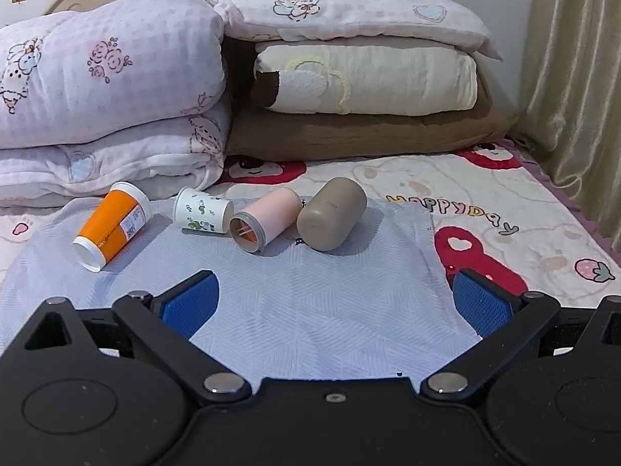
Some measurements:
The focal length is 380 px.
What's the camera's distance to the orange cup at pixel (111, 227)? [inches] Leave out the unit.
19.0
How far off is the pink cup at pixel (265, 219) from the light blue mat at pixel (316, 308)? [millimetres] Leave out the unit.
146
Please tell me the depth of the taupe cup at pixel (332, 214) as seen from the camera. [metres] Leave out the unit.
0.518
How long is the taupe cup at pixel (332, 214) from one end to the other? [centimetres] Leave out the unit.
11.9
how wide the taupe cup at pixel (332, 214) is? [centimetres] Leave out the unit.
7.3
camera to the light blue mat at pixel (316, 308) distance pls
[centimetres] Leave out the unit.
45.7
